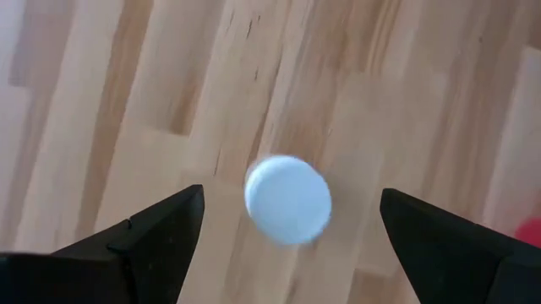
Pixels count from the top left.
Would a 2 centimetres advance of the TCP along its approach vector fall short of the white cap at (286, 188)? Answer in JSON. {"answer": false}
